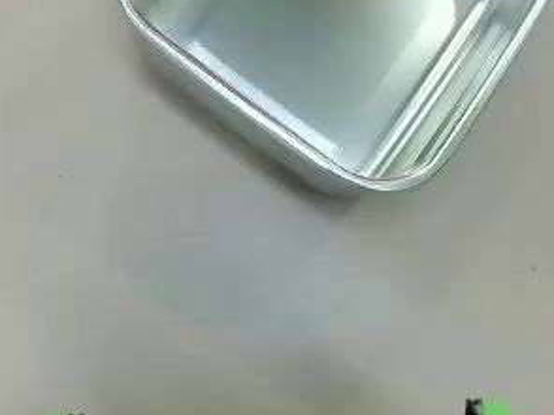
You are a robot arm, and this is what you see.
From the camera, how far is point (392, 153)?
About 0.267 m.
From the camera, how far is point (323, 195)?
About 0.261 m.
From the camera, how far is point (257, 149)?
About 0.260 m.
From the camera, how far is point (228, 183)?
About 0.256 m.
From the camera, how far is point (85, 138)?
About 0.250 m.
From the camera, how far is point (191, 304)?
About 0.246 m.
